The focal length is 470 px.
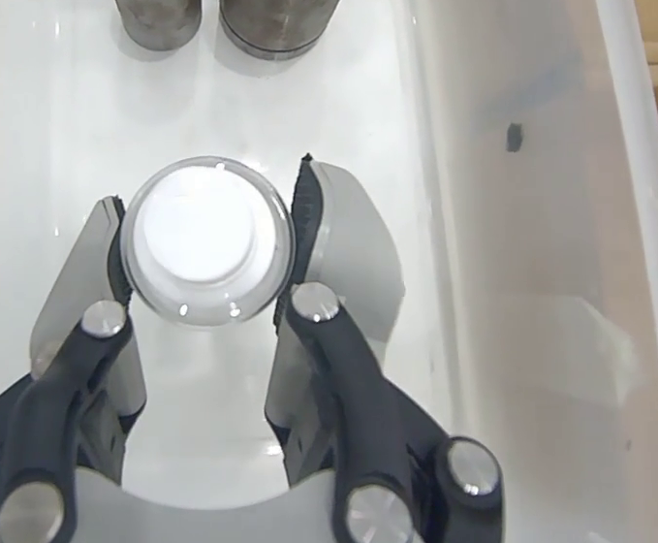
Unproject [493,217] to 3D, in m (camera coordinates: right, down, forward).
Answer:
(0.062, -0.021, 0.192)

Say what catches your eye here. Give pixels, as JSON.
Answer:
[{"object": "cap", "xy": [206, 251]}]

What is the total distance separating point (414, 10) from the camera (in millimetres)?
219

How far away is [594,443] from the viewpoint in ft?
0.52

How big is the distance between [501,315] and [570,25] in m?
0.10

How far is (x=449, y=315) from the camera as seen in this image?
0.22 meters

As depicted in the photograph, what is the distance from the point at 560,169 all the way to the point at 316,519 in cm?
13.2

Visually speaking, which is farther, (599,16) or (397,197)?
(397,197)

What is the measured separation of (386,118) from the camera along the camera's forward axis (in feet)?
0.72

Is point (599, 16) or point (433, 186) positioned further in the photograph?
point (433, 186)

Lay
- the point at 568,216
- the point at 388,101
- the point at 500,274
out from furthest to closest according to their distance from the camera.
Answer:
the point at 388,101, the point at 500,274, the point at 568,216

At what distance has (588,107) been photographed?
0.460 feet

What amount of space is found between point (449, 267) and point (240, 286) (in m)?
0.14

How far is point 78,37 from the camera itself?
0.18 metres

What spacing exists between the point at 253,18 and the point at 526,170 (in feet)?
0.38

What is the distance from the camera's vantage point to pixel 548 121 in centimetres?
15.6

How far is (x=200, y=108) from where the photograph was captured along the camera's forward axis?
0.20 metres

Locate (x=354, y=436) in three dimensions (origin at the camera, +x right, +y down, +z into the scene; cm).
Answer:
(0.3, 2.4, 7.4)
